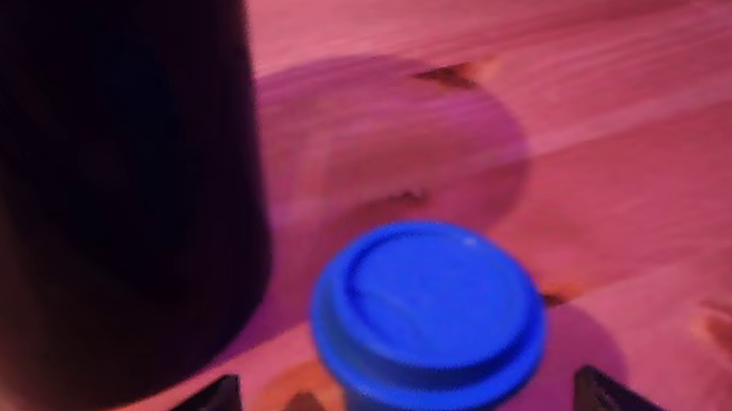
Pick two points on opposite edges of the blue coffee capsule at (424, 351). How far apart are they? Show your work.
Real size ~ 3.3 cm
Endpoints: (320, 275), (499, 405)
Size in the image = sqrt((499 - 320)**2 + (405 - 275)**2) = 221 px
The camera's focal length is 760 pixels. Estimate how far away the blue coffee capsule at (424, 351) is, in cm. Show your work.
Distance from the camera = focal length * real size / size in the image = 760 * 3.3 / 221 = 11.3 cm
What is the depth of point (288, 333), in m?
0.16
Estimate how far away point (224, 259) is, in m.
0.14
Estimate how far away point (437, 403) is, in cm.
10.8
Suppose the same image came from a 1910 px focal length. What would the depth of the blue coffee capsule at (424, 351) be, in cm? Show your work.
Distance from the camera = focal length * real size / size in the image = 1910 * 3.3 / 221 = 28.5 cm
